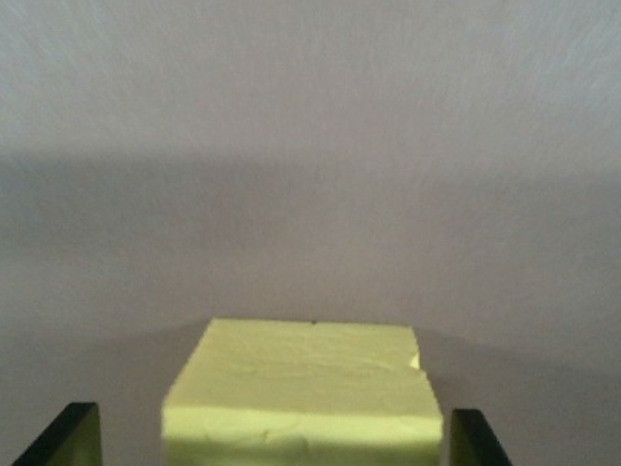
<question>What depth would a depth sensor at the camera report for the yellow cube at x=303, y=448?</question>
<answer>13.1 centimetres</answer>
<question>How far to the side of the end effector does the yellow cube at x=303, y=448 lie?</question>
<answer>right by 0.8 centimetres</answer>
